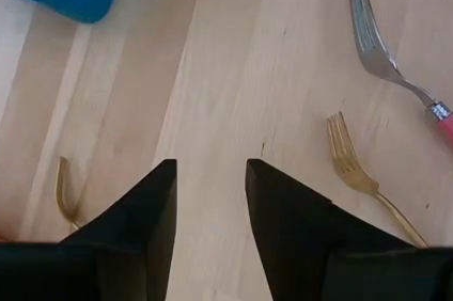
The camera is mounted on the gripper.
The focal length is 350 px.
For the TCP to aim directly at the gold fork seen at (363, 178), the required in-plane correction is 104 mm right and 56 mm down.
Right now, the red-handled fork seen at (432, 109) is 168 mm from the gripper tips.
The axial distance from the jaws to the gold fork seen at (363, 178) is 89 mm.
